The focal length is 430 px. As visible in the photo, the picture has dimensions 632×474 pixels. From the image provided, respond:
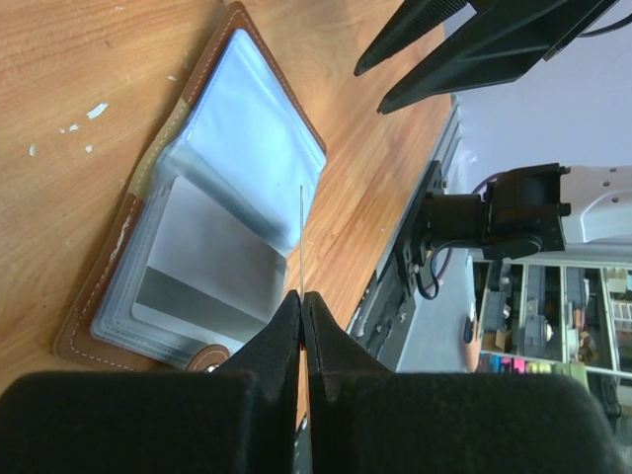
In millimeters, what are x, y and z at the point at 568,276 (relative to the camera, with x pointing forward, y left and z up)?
(4290, -2524, -401)

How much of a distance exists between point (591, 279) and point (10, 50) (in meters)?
5.01

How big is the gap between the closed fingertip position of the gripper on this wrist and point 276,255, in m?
0.07

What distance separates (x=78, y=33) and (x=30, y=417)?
0.14 meters

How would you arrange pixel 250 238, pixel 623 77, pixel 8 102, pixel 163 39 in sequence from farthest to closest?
pixel 623 77 → pixel 250 238 → pixel 163 39 → pixel 8 102

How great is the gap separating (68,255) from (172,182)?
0.04 m

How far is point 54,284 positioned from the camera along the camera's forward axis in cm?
12.7

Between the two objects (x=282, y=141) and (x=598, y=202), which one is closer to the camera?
(x=282, y=141)

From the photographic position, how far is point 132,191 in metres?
0.15

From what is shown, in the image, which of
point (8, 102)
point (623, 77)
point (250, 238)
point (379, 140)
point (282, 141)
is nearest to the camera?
point (8, 102)

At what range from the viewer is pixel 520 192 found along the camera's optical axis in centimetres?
43.3

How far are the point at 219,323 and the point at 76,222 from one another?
67 millimetres

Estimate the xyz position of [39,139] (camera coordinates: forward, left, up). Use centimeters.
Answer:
(12.2, 8.1, 2.8)

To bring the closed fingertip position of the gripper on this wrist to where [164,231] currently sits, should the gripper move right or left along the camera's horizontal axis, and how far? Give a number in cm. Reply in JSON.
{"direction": "left", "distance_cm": 4.9}

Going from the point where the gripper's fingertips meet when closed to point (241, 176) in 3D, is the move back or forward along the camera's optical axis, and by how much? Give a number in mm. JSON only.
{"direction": "forward", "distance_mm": 38}

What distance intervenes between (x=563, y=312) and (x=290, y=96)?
446.0cm

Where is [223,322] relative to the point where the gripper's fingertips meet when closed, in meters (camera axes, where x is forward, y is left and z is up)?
(0.026, 0.034, -0.015)

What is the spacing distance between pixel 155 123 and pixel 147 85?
0.046ft

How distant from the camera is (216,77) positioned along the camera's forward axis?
17.0 centimetres

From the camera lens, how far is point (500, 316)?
4.12 m

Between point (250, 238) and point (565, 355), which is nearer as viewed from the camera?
point (250, 238)

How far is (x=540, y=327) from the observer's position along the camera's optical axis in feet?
12.98

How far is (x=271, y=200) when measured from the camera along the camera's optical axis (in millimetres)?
207

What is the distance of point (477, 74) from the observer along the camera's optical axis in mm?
213

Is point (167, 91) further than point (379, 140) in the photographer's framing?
No

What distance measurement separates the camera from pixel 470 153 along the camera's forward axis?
2.523ft

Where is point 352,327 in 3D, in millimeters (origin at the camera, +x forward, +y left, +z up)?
(338, -28, -71)
